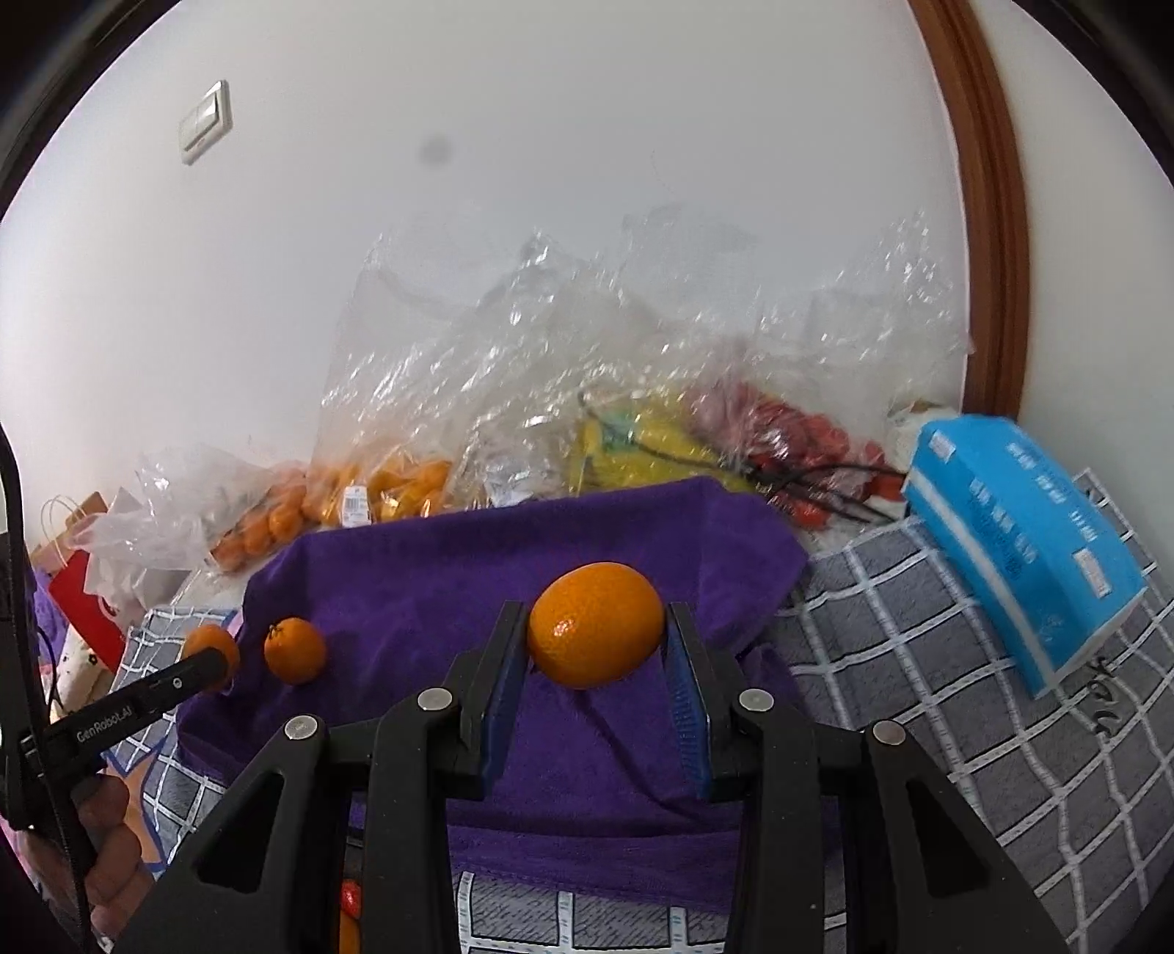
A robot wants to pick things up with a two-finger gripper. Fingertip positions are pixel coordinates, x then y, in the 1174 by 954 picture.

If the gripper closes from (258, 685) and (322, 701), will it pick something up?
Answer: No

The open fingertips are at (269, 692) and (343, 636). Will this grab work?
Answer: Yes

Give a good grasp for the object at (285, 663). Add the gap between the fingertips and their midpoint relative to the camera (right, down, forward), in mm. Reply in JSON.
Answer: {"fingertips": [[285, 707], [318, 624]], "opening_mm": 72, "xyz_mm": [-190, 106, 234]}

